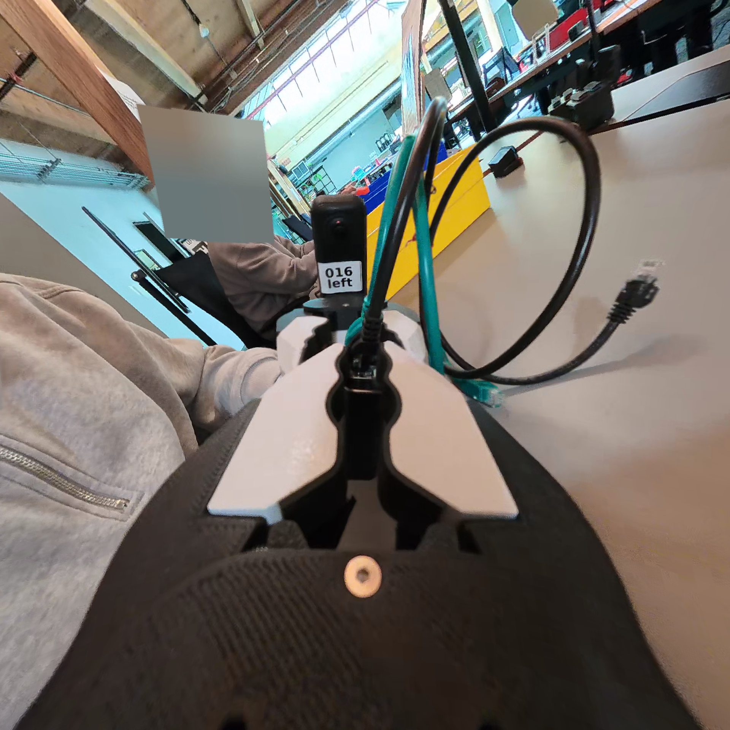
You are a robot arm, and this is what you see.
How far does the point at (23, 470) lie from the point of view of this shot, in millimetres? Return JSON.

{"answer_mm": 205}

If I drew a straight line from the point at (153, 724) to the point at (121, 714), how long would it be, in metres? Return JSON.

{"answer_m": 0.004}

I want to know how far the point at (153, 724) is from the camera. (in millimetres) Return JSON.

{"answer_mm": 37}

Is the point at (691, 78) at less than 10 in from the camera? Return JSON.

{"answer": false}

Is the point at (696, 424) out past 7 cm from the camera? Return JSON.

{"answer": true}

